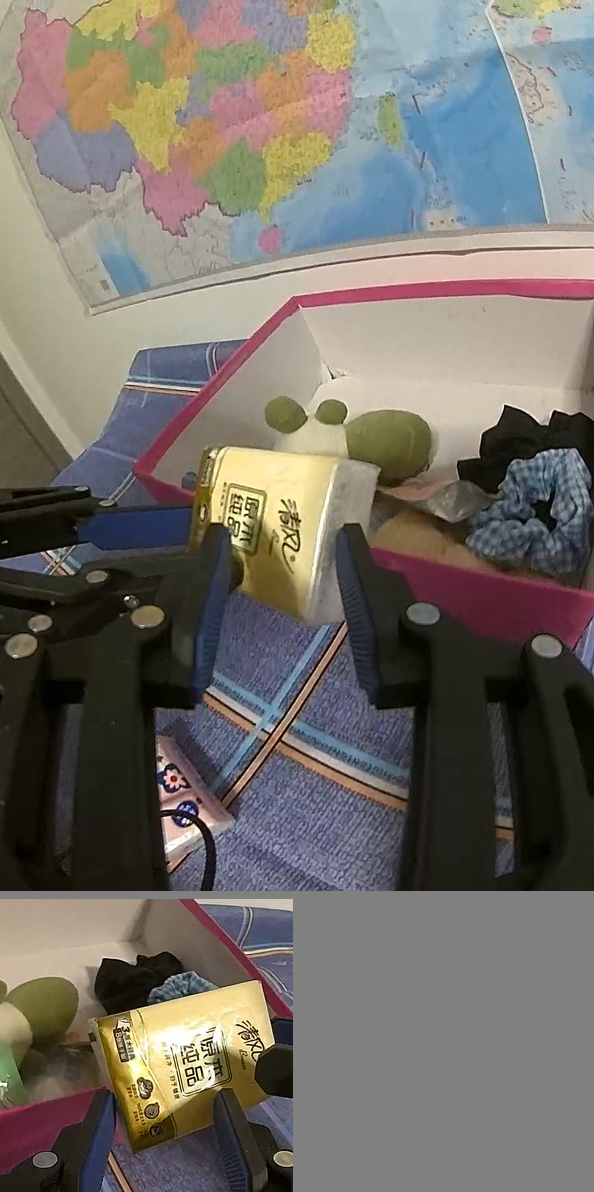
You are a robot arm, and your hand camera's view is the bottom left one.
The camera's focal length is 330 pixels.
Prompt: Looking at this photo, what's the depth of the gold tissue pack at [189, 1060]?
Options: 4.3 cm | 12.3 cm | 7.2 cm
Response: 12.3 cm

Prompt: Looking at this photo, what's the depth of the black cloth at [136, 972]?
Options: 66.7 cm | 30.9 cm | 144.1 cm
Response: 30.9 cm

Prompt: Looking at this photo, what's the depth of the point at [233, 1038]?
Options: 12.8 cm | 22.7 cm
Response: 12.8 cm

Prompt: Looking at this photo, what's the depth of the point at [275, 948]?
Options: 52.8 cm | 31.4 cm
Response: 52.8 cm

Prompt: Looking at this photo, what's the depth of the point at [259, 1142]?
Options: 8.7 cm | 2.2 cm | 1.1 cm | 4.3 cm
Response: 8.7 cm

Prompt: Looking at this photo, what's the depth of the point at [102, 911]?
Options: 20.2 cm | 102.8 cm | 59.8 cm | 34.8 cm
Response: 34.8 cm

